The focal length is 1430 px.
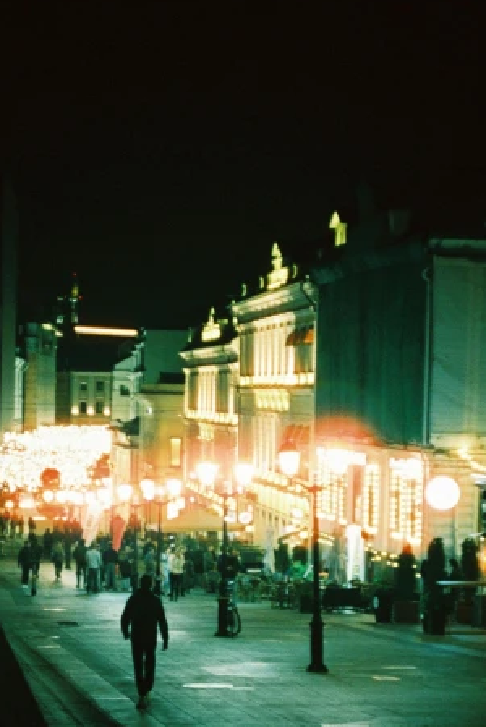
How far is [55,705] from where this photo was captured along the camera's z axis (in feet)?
63.1

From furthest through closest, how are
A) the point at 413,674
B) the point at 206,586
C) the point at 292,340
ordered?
1. the point at 292,340
2. the point at 206,586
3. the point at 413,674

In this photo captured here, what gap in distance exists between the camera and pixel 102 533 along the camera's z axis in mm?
60386

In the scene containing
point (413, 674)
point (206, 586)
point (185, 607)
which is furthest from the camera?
point (206, 586)

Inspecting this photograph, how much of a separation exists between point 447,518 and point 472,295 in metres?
6.68

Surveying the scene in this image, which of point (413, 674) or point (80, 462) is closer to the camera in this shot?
point (413, 674)

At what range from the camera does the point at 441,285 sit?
42891 millimetres

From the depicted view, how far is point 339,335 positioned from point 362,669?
99.4 ft

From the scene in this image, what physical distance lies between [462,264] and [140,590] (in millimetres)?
25003

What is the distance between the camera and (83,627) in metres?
31.5

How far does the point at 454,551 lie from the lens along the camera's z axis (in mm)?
42120

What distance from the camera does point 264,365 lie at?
70.4m

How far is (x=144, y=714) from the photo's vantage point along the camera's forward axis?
18.4 m

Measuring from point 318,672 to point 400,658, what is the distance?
307 cm

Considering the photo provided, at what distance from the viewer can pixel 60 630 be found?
101ft

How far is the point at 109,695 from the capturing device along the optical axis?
20220mm

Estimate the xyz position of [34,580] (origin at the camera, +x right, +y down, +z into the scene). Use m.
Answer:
(-6.01, 6.27, 41.05)

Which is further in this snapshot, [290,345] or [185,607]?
[290,345]

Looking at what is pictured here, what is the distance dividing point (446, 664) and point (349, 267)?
28292 mm

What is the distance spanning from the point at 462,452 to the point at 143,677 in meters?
24.5

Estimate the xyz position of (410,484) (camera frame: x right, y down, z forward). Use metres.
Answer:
(5.20, 3.77, 44.50)

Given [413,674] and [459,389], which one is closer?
[413,674]

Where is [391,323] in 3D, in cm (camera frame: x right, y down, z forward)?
(478, -130, 4651)
